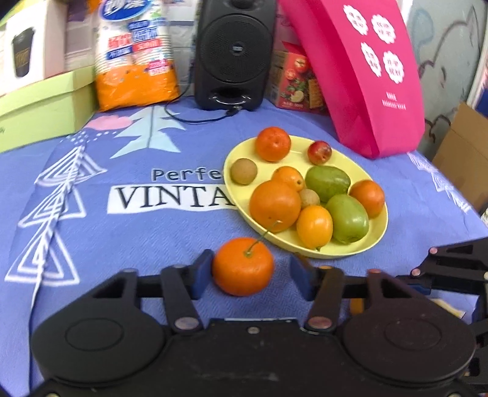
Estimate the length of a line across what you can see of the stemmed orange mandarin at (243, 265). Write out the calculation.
True size: about 3.9 cm
Endpoints: (243, 237), (243, 296)
Size in the image = 296 - 237 = 59 px
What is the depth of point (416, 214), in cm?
25.4
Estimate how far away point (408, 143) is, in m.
0.398
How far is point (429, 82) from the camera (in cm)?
60.9
